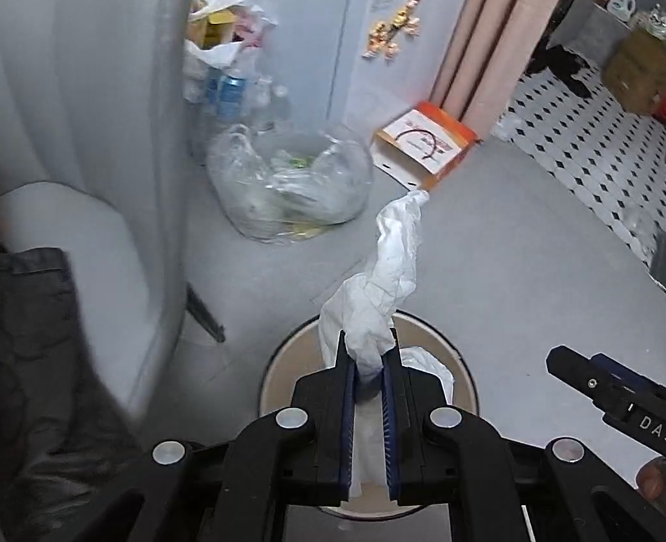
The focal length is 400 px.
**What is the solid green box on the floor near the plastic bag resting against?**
That box is orange and white, not green.

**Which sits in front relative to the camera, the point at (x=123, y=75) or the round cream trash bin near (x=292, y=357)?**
point at (x=123, y=75)

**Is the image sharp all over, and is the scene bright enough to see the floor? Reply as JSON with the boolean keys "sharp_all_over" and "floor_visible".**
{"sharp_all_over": false, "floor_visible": true}

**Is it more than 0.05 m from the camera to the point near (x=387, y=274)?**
yes

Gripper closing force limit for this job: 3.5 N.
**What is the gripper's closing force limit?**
3.5 N

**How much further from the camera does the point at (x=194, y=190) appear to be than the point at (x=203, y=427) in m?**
0.262

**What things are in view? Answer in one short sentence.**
A black gripper holding crumpled white material, a round bin, a clear plastic bag, an orange and white box, a gray curtain and a patterned floor can be seen.

